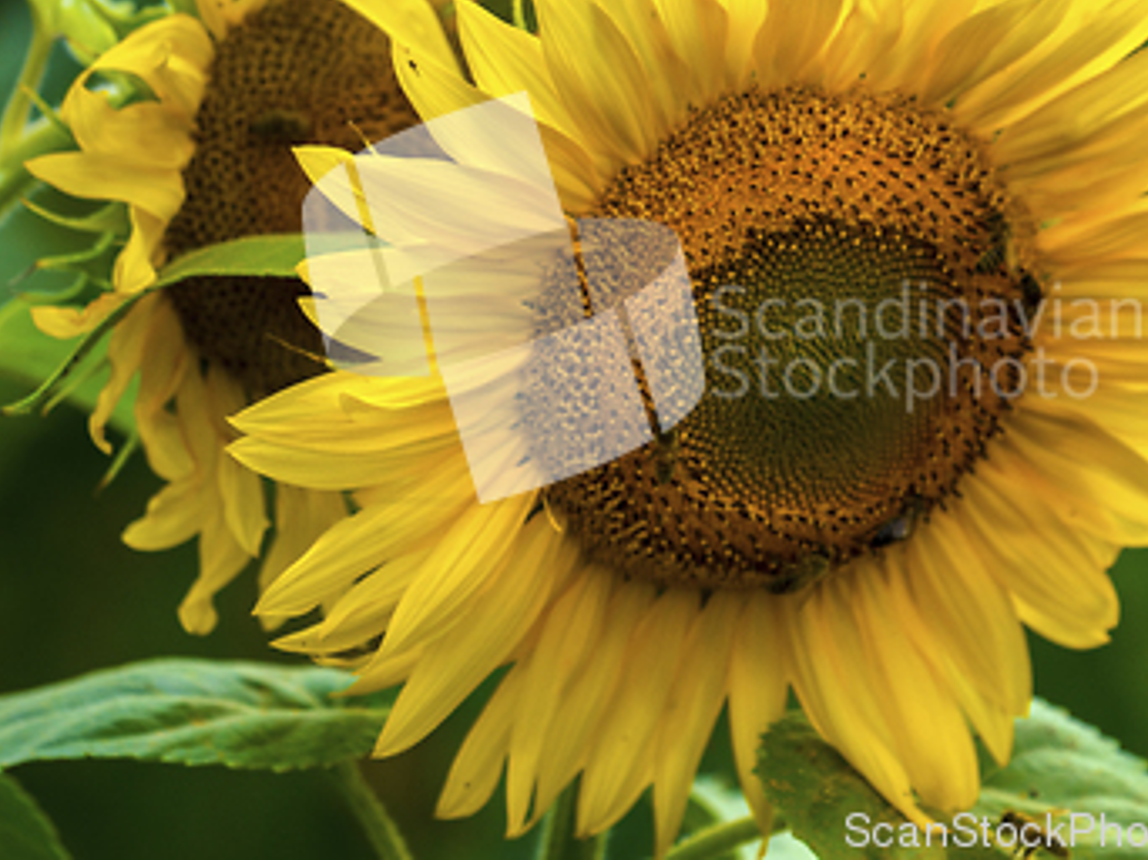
Operator: What is the distance between the camera and the flower disc near (807, 337)?
Robot: Around 472 millimetres
Operator: Give the depth of the spot at pixel (380, 364) relative to the camera.
Robot: Around 457 millimetres
Operator: Check: the spot at pixel (659, 680) nearer than 280 millimetres to camera? Reply YES or NO.
Robot: NO
Operator: Give an estimate of the distance between the green leaf near (179, 270) and the sunflower near (807, 391).
Robot: Around 132 millimetres
Operator: Tell me the distance from the viewpoint to the green leaf near (179, 270).
Robot: Around 461 millimetres
Operator: Work out how far the spot at pixel (659, 680) is from the flower disc near (807, 337).
Robot: Around 86 millimetres
Operator: In this picture, how far from the camera is the sunflower near (807, 391)?
Robot: Around 475 millimetres
Operator: What's the z-distance of the spot at pixel (948, 475) from the camera?
Robot: Around 503 millimetres
